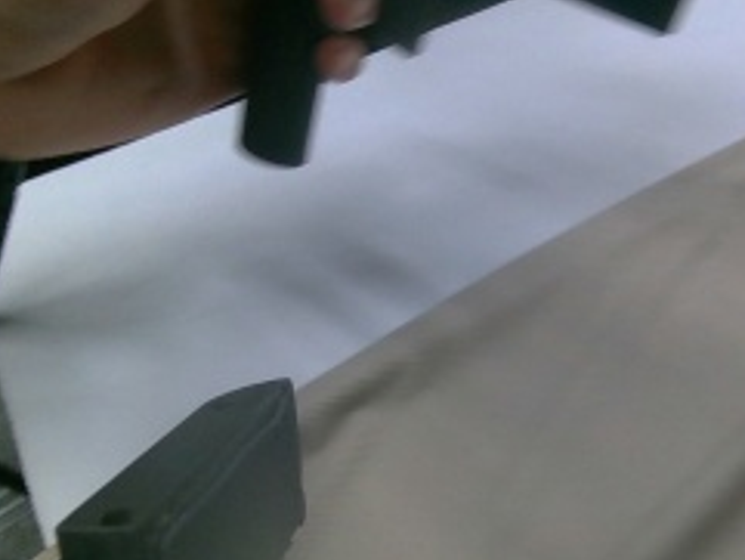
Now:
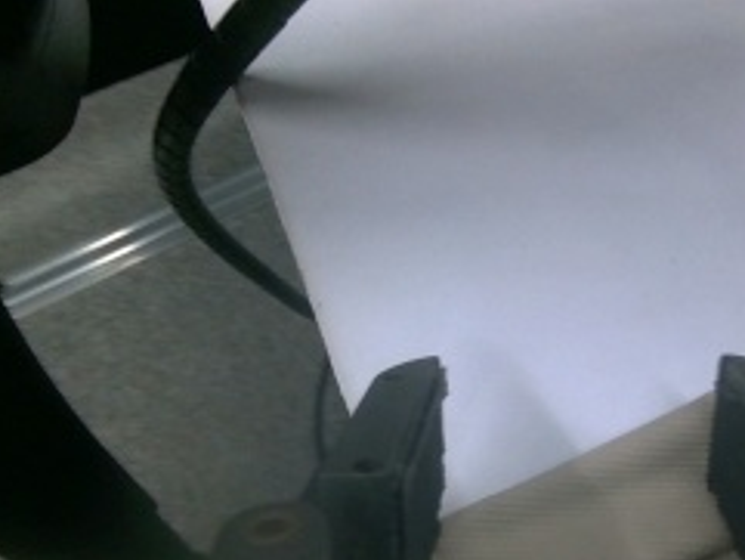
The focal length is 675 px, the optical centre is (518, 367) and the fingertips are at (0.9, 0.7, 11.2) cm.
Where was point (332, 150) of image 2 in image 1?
[72, 355]
